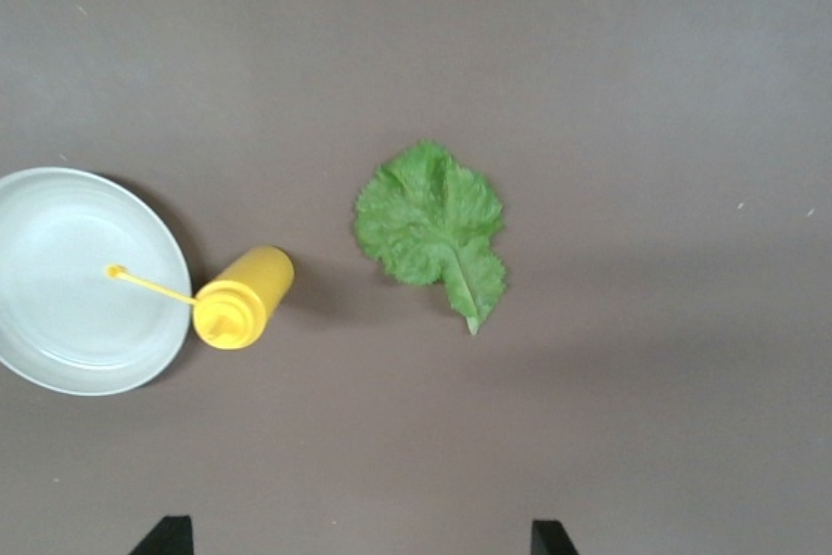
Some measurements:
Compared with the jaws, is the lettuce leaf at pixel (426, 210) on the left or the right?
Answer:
Right, no doubt.
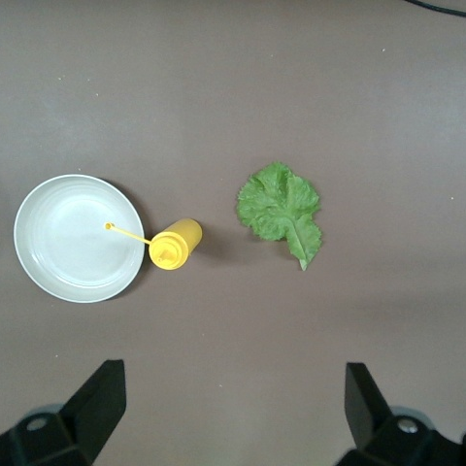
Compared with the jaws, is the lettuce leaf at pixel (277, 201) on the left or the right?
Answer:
Right, no doubt.
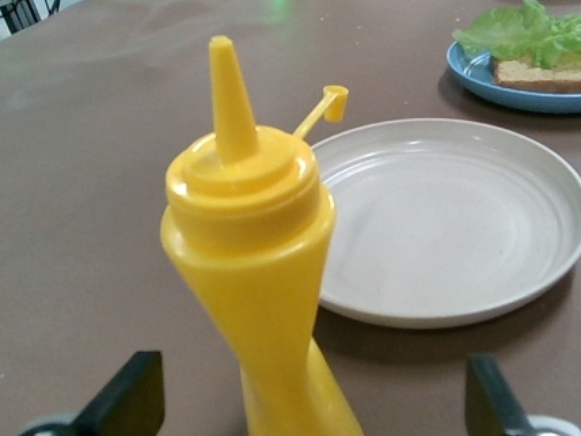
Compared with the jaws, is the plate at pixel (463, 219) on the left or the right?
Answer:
Right, no doubt.
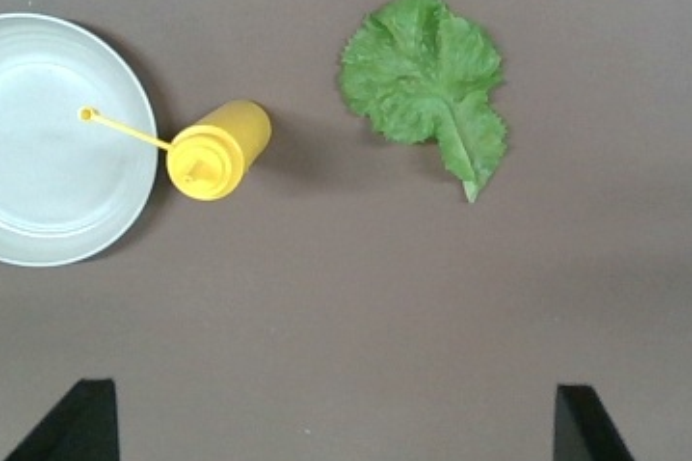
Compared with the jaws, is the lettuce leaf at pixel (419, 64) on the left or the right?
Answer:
Right, no doubt.
